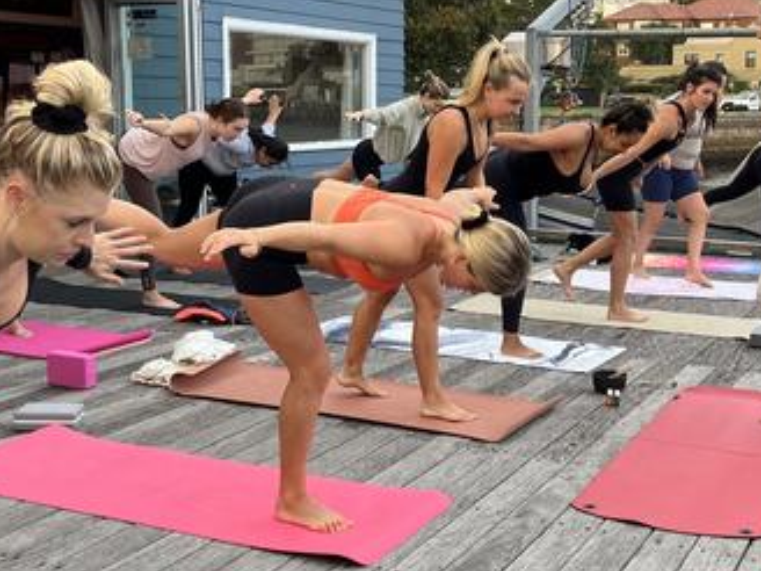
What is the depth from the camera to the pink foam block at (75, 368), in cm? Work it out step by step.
Opposite edges: (45, 370), (98, 370)
Actual span parallel to the image plane ≈ 24.8 cm
Span in pixels = 98 - 45 = 53 px
Focal length ≈ 1090 px
Depth = focal length * actual span / span in pixels = 1090 * 24.8 / 53 = 510.0 cm
